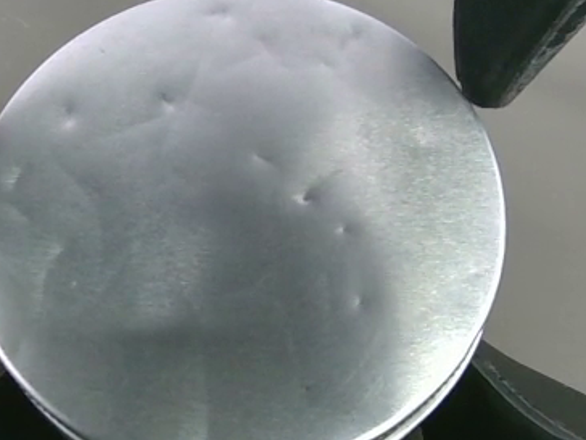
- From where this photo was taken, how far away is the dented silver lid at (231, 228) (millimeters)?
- About 89 mm
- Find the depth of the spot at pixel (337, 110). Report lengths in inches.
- About 4 in
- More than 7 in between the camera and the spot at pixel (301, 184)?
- No
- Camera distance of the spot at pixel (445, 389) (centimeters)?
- About 9 cm
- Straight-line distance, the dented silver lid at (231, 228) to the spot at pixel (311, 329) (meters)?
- About 0.02 m
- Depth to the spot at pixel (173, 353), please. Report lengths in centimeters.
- About 8 cm
